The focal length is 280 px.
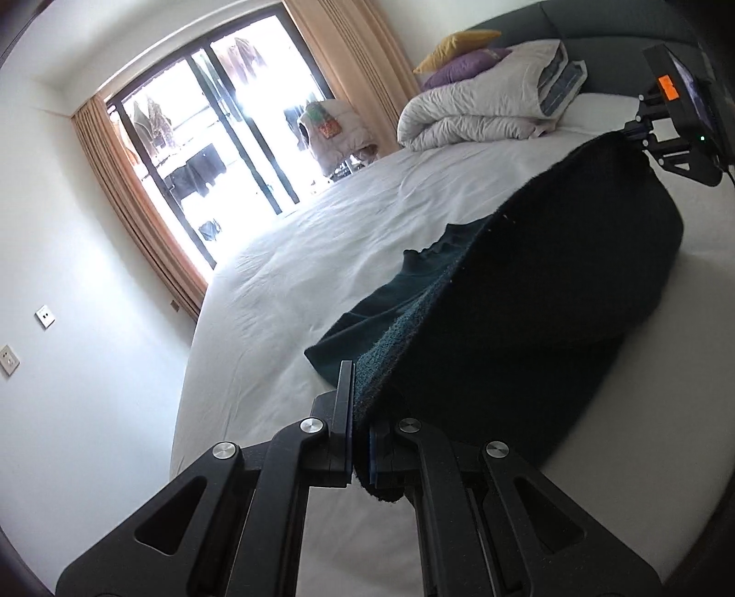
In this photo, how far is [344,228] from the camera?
792mm

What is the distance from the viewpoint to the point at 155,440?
3.231 feet

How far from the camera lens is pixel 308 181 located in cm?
247.7

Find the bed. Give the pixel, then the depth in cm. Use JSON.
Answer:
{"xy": [299, 257], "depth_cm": 76.1}

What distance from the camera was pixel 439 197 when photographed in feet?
2.236

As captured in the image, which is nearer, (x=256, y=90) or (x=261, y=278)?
(x=261, y=278)

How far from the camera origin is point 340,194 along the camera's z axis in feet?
4.079

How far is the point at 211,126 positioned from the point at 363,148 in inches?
57.51

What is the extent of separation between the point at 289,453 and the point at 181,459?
408 millimetres

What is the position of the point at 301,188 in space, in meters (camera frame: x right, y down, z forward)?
(-0.561, -1.019, 2.479)

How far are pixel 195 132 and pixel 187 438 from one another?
271.7 cm

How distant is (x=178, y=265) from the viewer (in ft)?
6.412

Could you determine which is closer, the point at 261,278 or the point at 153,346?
the point at 261,278

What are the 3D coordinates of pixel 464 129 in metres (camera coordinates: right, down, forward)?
(0.463, -0.745, 1.040)

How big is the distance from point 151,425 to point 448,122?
208.7 centimetres

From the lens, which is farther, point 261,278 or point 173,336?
point 173,336

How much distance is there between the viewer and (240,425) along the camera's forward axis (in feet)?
1.100

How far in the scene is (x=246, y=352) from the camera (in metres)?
0.479
